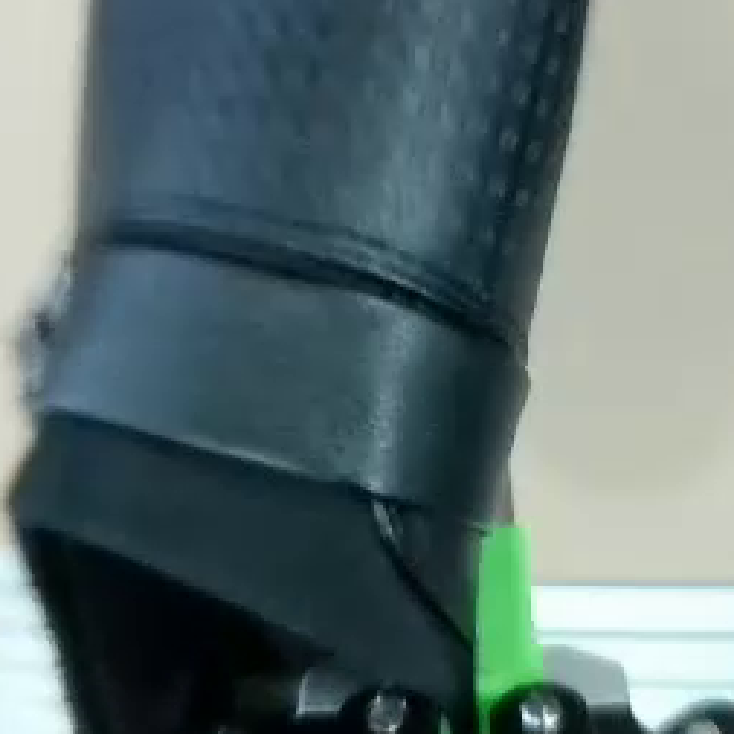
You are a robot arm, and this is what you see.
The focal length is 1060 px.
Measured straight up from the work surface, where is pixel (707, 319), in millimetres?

0 mm

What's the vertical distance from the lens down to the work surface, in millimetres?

340 mm

